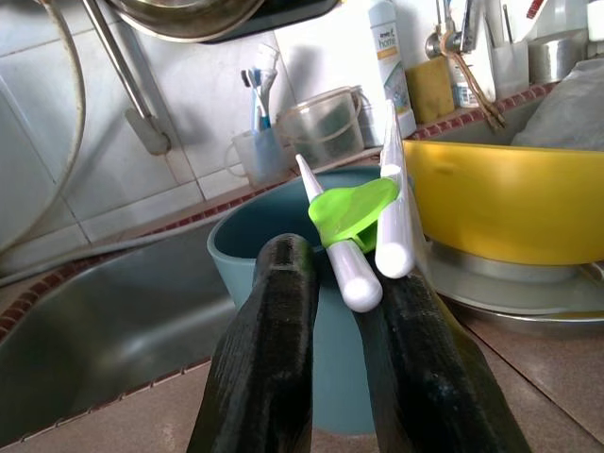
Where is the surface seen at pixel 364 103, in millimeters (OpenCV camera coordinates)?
(85, -172, 537)

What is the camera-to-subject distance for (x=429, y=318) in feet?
0.212

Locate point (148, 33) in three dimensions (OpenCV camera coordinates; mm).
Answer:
(-207, -254, 503)

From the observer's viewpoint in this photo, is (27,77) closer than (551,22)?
Yes

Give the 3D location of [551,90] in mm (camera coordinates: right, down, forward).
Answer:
(387, -211, 591)

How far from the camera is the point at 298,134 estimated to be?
19.84 inches

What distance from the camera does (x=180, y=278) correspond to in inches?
21.10

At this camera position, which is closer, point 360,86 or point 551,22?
point 360,86

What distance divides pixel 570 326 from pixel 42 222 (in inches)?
24.82

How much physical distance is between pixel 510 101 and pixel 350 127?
0.924 feet

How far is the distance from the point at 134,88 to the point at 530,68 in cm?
61.7

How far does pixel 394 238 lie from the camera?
75mm

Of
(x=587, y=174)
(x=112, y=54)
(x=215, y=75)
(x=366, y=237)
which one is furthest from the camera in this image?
(x=215, y=75)

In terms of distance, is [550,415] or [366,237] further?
[550,415]

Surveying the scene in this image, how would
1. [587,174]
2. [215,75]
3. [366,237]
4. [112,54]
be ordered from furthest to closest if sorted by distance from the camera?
[215,75] → [112,54] → [587,174] → [366,237]

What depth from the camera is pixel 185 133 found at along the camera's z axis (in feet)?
1.853

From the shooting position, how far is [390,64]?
0.518m

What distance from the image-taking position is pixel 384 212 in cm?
8.6

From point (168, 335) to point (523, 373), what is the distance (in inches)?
19.08

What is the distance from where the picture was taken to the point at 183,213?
0.565 metres

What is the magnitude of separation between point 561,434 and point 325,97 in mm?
439

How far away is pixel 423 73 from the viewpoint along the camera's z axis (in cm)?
59.2

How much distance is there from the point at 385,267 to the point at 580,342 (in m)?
0.144
